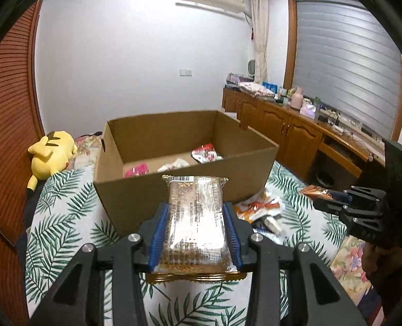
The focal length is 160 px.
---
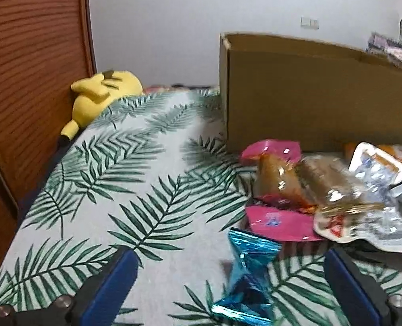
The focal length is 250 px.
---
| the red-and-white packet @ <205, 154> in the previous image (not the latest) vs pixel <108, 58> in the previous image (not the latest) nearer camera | The red-and-white packet @ <205, 154> in the previous image (not the latest). |
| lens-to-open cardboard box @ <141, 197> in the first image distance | 19.7 centimetres. |
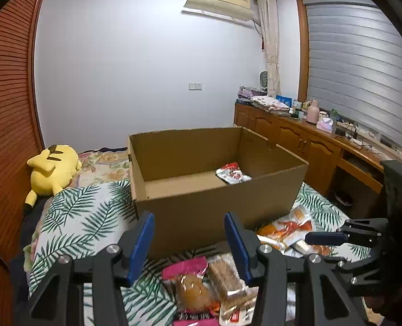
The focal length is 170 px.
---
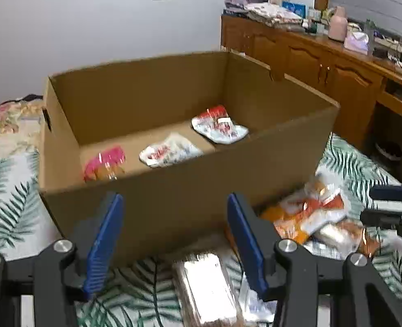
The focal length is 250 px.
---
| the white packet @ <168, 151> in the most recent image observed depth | 36.8 centimetres. |
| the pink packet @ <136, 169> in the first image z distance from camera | 33.8 centimetres. |
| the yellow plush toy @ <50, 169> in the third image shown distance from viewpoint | 60.2 centimetres. |
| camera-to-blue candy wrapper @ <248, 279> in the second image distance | 13.5 centimetres. |
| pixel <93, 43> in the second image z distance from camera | 187.0 centimetres. |
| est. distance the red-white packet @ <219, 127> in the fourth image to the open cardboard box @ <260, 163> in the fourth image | 20.0 centimetres. |
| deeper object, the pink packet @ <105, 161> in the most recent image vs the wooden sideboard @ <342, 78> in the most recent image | The wooden sideboard. |
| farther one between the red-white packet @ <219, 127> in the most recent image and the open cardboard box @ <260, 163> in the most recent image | The red-white packet. |
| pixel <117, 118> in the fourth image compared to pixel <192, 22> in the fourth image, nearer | Pixel <117, 118> in the fourth image. |
